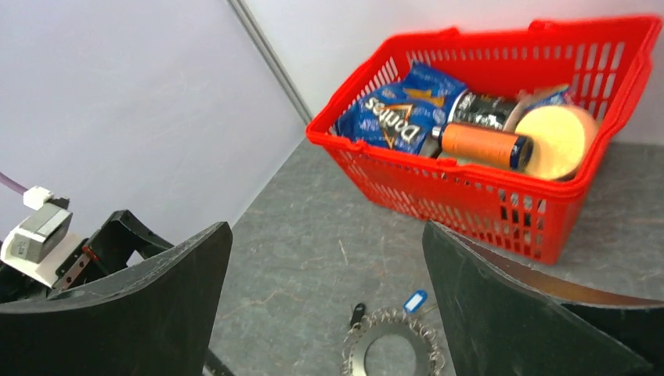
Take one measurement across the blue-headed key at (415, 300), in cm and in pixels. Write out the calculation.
Physical size ≈ 5.0 cm
Endpoints: (405, 312), (425, 291)
Apparent size = √((425 - 405)² + (312 - 291)²) = 29 px
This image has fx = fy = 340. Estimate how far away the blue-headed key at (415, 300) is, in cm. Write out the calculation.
Distance from the camera = focal length × physical size / apparent size = 340 × 5.0 / 29 = 58.6 cm
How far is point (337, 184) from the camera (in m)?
0.866
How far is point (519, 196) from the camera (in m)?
0.411
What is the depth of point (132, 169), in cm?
79.0
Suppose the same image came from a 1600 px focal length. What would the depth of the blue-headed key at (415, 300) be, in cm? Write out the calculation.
Distance from the camera = focal length × physical size / apparent size = 1600 × 5.0 / 29 = 275.9 cm
